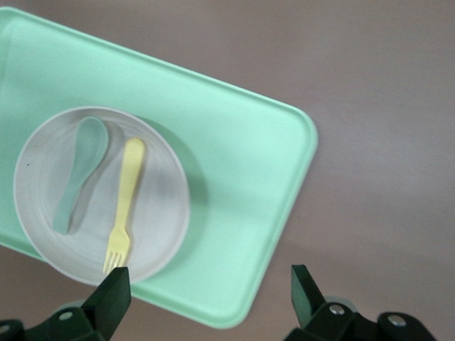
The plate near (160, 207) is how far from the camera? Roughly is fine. Roughly 31 cm from the viewpoint.
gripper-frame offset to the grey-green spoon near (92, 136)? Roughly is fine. The fingertips will meet the grey-green spoon near (92, 136) after a gripper-frame move of 14 cm to the left, 8 cm up and 15 cm forward.
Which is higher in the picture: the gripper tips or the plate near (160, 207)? The plate near (160, 207) is higher in the picture.
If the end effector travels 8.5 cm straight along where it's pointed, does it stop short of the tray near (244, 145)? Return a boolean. True
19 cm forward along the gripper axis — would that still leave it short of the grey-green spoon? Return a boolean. False
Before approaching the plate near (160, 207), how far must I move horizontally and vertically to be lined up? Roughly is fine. Needs 7 cm to the left and 0 cm up to point at the plate near (160, 207).
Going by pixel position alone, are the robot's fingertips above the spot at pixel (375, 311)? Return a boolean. True.
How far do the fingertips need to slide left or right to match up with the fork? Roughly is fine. Best guess: 12 cm to the left.
